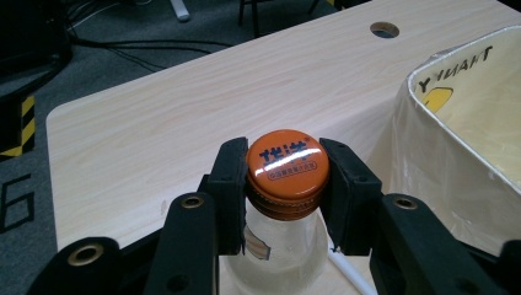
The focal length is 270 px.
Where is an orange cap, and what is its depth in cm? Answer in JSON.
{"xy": [286, 156], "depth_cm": 9.2}
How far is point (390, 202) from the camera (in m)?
0.070
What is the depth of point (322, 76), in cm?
40.5
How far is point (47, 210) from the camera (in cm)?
95.2
